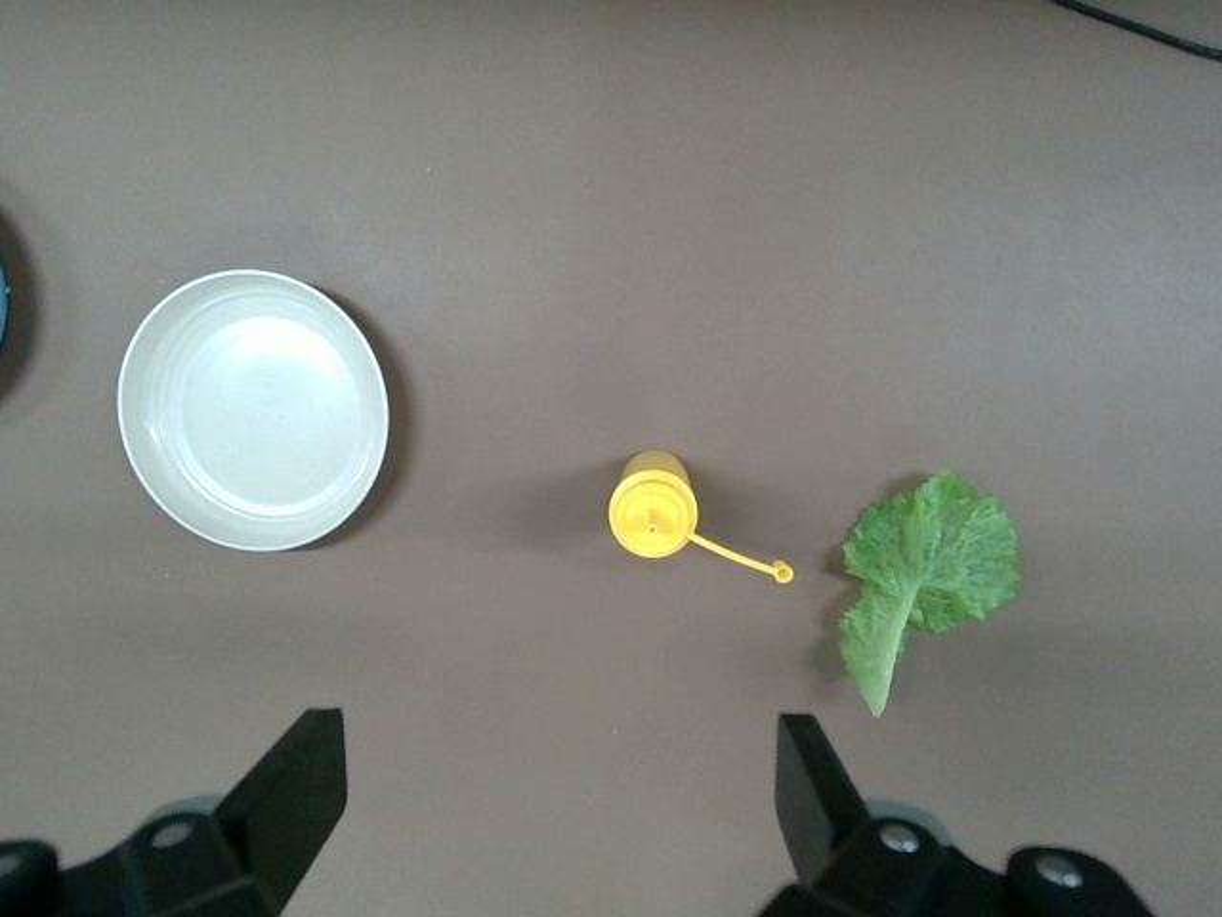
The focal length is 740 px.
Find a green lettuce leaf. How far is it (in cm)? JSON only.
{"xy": [930, 553], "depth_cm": 50.4}
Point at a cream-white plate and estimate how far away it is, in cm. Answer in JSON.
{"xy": [252, 390], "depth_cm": 53.7}
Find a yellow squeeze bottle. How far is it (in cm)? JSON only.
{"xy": [655, 514], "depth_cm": 38.0}
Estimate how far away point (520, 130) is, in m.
0.509
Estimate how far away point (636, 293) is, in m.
0.517
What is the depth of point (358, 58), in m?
0.510
